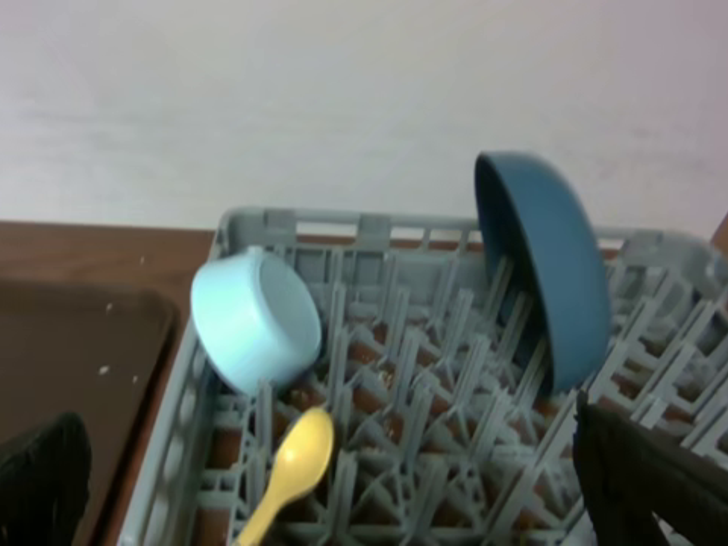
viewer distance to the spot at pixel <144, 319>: 473 mm
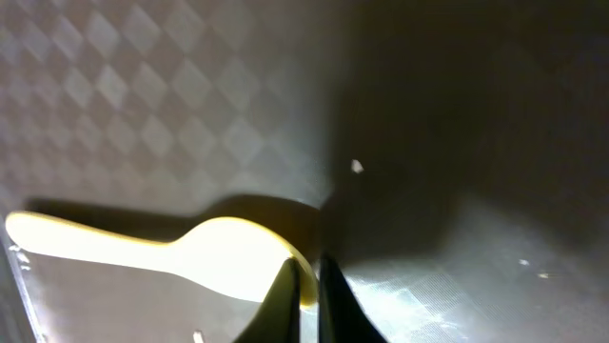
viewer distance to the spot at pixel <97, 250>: 135 mm
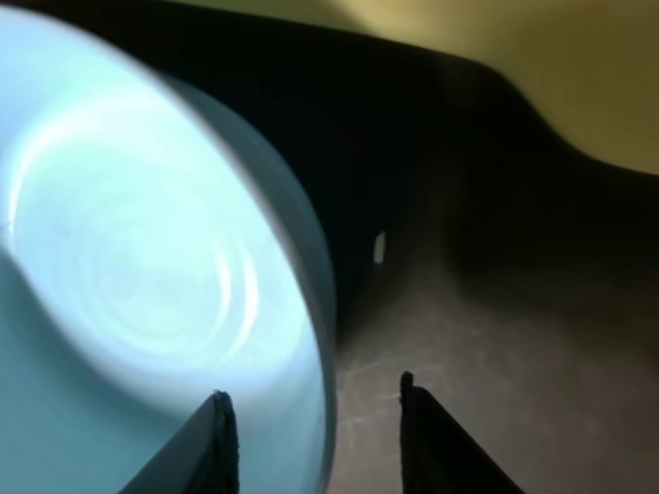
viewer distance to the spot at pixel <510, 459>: 127 mm
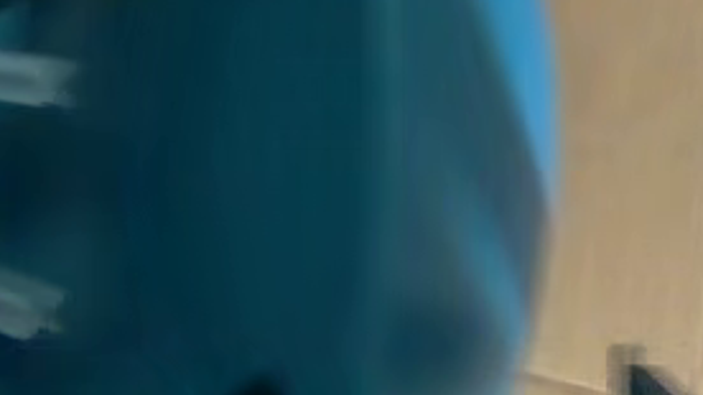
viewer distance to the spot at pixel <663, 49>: 448 mm
